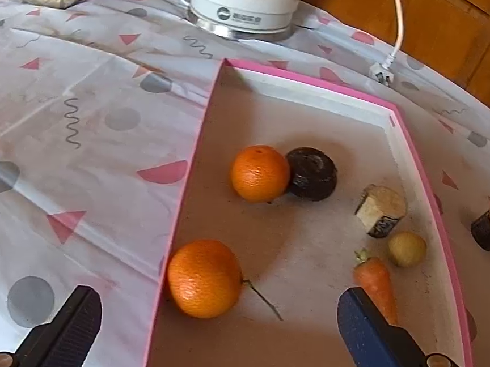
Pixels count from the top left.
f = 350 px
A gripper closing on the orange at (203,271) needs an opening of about 0.035 m.
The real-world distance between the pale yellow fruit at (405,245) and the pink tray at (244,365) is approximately 0.140 m.
